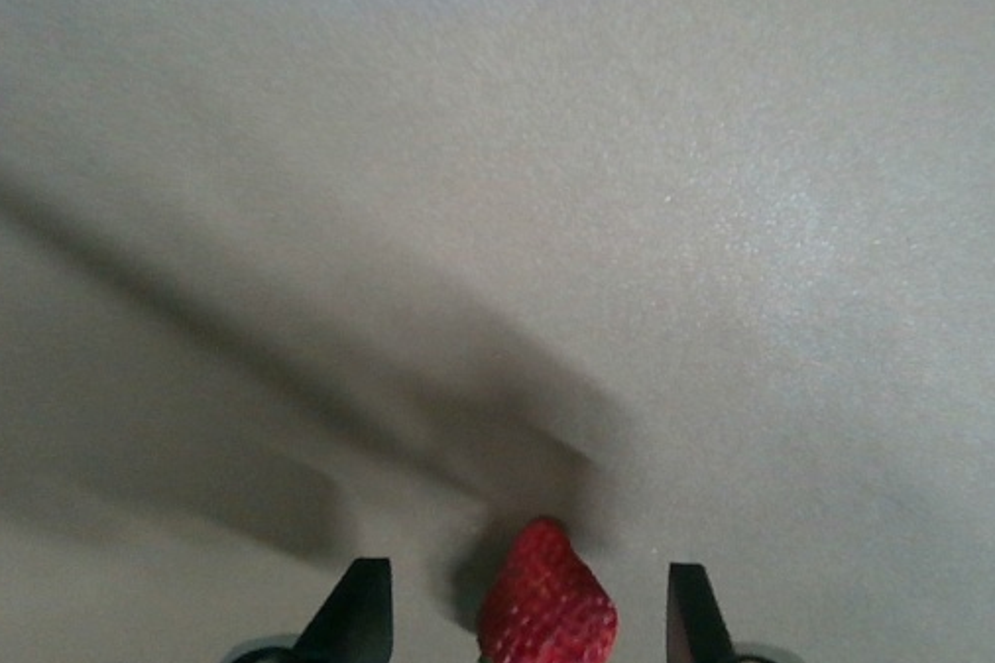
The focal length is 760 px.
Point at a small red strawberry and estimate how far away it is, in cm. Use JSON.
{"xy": [545, 616], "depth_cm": 14.9}
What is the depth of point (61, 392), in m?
0.152
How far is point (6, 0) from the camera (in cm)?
13.0
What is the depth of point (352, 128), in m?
0.143
